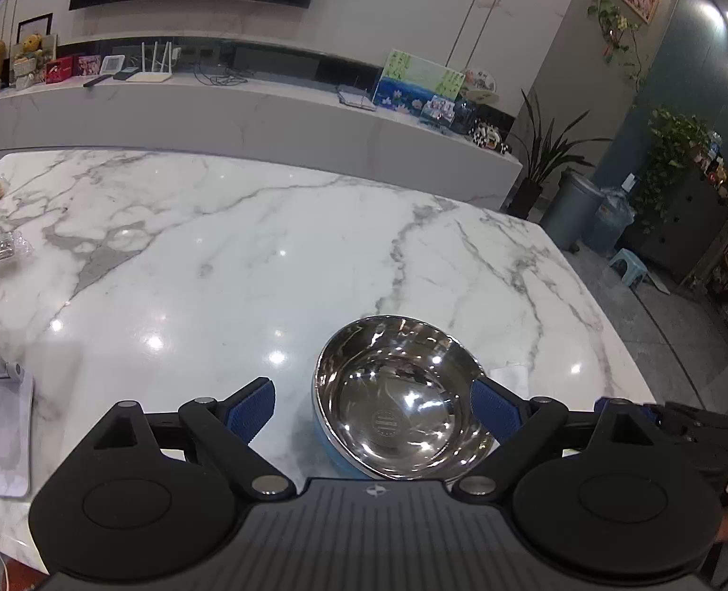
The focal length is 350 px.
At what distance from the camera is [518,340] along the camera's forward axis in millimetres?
394

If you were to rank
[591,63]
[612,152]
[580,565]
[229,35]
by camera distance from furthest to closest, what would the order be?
1. [612,152]
2. [591,63]
3. [229,35]
4. [580,565]

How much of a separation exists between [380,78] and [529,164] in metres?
0.89

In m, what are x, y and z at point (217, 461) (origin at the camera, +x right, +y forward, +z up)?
(-0.033, 0.067, -0.037)

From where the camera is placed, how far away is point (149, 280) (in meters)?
0.30

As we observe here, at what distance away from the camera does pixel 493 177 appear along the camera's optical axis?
5.097 feet

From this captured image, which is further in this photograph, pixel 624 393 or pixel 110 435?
pixel 624 393

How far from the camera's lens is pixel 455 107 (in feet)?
4.74

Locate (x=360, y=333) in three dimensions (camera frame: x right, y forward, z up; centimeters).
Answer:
(-0.2, 24.0, -2.6)

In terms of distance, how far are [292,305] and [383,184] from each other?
337mm

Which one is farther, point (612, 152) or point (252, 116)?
point (612, 152)

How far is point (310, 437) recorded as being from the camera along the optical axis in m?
0.24

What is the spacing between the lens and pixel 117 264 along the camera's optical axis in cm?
29.5

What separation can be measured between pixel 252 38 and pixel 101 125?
75.1cm

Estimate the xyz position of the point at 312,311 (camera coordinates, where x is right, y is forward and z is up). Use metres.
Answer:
(-0.049, 0.333, -0.015)

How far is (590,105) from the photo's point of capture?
150.8 centimetres

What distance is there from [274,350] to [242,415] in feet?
0.61

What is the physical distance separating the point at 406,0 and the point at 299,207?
4.520 feet

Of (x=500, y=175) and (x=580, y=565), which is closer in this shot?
(x=580, y=565)

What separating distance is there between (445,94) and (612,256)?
1.51 m

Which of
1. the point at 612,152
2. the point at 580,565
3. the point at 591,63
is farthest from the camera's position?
the point at 612,152

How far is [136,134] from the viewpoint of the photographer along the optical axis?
44.71 inches

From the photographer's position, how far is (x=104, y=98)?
0.98m
